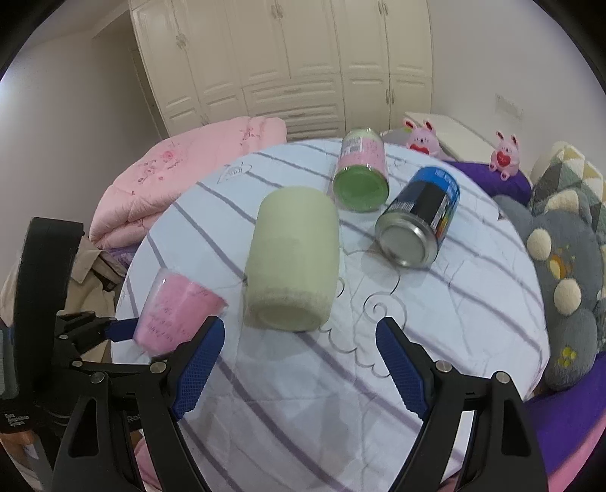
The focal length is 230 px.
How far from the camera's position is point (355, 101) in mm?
1565

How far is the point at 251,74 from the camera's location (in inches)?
54.75

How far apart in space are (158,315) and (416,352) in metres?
0.171

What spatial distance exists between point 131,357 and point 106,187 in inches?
107.88

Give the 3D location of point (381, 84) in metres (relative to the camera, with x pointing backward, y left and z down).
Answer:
(-1.413, -0.668, -1.428)

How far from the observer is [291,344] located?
0.182 m

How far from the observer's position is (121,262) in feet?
3.120

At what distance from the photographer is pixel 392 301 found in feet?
0.632

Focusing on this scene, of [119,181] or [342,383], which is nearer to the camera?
[342,383]

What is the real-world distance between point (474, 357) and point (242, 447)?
7.74 inches

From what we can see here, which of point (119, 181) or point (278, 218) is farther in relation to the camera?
point (119, 181)

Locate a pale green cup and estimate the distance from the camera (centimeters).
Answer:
(292, 261), 16.0 centimeters

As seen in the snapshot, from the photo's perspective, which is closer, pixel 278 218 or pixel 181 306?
pixel 181 306

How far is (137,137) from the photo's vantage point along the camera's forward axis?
2237mm

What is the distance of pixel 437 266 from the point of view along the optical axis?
0.679 feet

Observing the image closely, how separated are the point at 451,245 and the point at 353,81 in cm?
187.0

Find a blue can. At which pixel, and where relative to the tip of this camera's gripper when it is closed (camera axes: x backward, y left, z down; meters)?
(420, 220), offset (-0.043, -0.099, -0.069)

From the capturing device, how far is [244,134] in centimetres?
109.2

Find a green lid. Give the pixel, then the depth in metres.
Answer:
(360,174), 0.238 metres

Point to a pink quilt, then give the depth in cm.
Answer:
(182,170), 84.8 cm

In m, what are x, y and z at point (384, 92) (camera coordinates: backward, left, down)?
(-1.470, -0.707, -1.378)
